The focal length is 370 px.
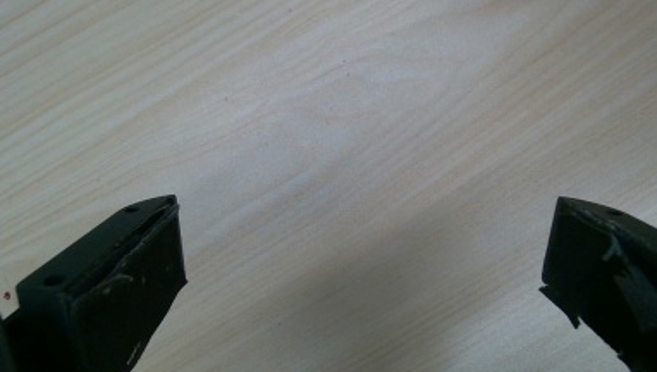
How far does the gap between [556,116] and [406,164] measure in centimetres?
5.9

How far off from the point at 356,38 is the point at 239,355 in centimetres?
13.4

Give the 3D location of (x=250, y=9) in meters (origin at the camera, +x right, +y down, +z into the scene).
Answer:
(-0.034, -0.078, 0.165)

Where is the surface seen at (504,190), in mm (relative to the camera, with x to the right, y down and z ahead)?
(65, 2, 138)

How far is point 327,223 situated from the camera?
0.14 meters

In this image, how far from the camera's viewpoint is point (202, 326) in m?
0.14

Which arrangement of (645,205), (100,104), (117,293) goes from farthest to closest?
1. (100,104)
2. (645,205)
3. (117,293)

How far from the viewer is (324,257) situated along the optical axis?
142mm

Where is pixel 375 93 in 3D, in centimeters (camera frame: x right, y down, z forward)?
(1.9, -3.7, 15.1)

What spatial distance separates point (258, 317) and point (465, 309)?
76 mm

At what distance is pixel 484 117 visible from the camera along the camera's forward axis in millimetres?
143

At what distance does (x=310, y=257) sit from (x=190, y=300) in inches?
1.99

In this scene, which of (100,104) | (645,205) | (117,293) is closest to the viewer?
(117,293)

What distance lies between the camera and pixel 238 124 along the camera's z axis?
0.16 meters

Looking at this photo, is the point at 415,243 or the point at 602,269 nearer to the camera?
the point at 602,269

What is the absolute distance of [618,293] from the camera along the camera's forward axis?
2.70 inches

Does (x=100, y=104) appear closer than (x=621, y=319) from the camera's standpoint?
No

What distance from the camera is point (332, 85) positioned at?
0.15 metres

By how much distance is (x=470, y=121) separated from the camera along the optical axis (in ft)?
0.47

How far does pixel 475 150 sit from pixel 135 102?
0.14m

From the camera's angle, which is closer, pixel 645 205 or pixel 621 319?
pixel 621 319

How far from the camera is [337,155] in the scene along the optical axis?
148 mm

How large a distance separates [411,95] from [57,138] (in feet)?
0.51
